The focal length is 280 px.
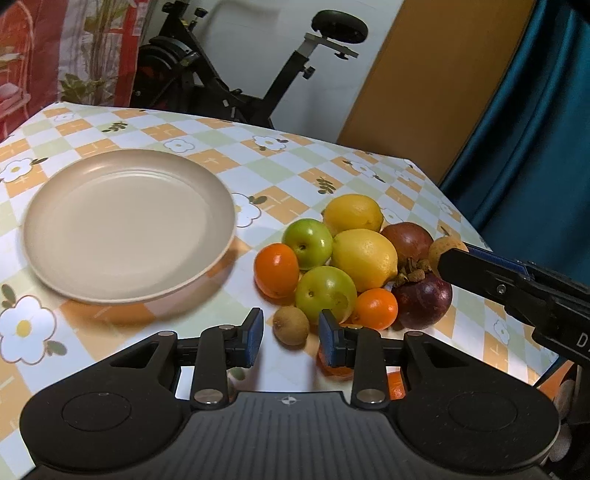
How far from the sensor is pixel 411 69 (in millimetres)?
528

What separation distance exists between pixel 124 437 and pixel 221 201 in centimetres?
22.6

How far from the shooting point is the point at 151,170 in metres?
0.261

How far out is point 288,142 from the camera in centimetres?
46.5

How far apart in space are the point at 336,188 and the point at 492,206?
19.08 inches

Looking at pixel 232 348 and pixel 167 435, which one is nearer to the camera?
pixel 167 435

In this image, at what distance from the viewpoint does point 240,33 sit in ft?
3.308

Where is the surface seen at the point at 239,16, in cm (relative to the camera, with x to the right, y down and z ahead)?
(-25.9, -110.9, 95.3)

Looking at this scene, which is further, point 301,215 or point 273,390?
point 301,215

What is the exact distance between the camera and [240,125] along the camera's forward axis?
45.8 centimetres

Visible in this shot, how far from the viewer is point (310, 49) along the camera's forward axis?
0.800 metres

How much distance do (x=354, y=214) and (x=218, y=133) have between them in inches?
10.74

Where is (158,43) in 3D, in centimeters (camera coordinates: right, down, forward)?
(-57.1, -87.0, 82.0)

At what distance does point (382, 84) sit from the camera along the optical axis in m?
0.572

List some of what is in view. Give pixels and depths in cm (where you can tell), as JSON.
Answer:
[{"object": "dark red fruit", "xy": [408, 236], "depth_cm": 25.6}, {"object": "mangosteen", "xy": [422, 298], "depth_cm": 20.9}, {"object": "small brown fruit", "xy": [291, 326], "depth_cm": 18.0}, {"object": "exercise bike", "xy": [208, 73], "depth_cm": 90.6}, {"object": "beige plate", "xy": [129, 225], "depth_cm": 21.0}, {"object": "blue curtain", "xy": [534, 111]}]

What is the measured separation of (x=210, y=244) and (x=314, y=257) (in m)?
0.084

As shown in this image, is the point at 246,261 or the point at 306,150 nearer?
the point at 246,261

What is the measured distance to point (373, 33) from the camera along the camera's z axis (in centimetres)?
92.0
